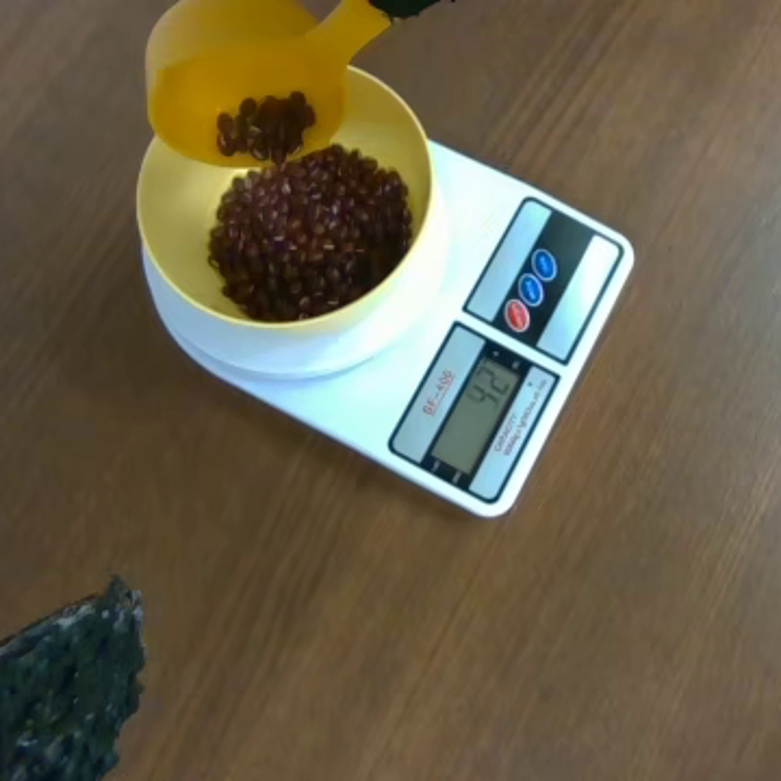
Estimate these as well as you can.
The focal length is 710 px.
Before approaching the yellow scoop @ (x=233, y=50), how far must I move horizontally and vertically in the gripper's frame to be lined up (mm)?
left: 75 mm, then up: 72 mm

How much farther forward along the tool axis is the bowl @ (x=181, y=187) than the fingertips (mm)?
about 238 mm

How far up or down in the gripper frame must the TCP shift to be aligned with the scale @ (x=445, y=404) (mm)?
down: 75 mm

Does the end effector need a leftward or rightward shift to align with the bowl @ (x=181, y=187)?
left

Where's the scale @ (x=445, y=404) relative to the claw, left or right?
left

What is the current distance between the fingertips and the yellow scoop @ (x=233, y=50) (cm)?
about 19.8 cm

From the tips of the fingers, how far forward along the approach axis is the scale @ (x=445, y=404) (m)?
about 0.217 m

